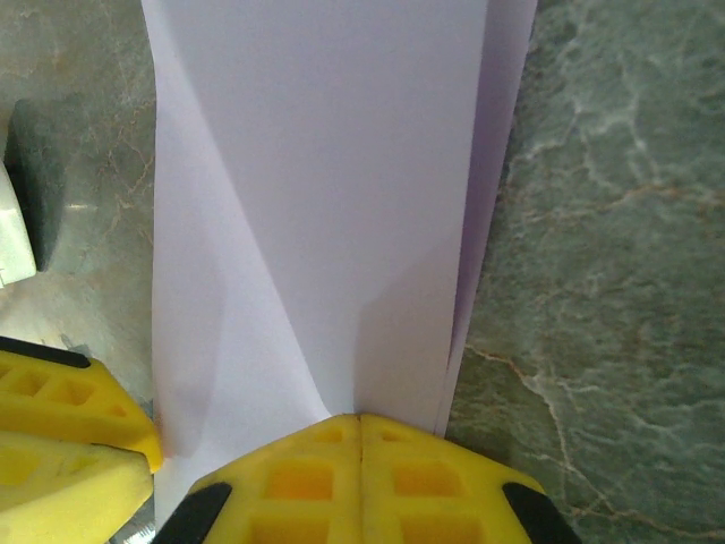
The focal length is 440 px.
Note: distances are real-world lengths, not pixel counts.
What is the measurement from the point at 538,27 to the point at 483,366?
4.9 cm

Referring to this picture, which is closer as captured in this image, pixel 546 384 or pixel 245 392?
pixel 546 384

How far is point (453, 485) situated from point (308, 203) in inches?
2.17

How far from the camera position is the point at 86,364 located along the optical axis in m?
0.141

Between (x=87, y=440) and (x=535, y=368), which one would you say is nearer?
(x=535, y=368)

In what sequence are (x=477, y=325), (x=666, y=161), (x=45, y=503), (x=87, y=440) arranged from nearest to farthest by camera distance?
(x=666, y=161), (x=477, y=325), (x=45, y=503), (x=87, y=440)

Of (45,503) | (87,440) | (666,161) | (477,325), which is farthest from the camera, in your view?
(87,440)

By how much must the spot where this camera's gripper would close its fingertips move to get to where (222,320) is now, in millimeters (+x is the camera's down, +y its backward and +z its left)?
(-22, -21, 38)

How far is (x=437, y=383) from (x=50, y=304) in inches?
10.61

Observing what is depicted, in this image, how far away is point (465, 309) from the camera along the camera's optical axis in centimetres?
7.1

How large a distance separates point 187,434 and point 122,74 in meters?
0.114

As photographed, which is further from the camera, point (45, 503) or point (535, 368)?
point (45, 503)

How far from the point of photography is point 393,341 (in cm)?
7.8

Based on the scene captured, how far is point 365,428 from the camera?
0.081 meters

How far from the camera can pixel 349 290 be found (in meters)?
0.082

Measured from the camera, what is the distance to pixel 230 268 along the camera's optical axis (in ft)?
0.350

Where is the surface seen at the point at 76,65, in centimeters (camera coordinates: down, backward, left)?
(-7.3, -15.7, 10.4)

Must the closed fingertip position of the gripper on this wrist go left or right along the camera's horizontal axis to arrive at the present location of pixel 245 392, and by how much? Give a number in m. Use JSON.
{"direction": "left", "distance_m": 0.032}

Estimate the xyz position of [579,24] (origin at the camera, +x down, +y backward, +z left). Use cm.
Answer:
(-2.9, -5.2, -2.5)

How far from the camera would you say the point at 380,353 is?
0.081 m

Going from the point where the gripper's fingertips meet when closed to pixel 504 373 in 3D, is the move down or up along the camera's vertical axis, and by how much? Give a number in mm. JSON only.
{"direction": "up", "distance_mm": 19}

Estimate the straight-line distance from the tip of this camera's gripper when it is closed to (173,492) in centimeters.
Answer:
10.5

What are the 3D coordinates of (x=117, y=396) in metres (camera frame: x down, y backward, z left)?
(0.039, -0.133, 0.076)

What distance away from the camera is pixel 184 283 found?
126 mm

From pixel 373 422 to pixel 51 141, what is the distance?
0.198m

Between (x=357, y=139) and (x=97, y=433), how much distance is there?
0.366ft

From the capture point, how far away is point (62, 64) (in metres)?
0.165
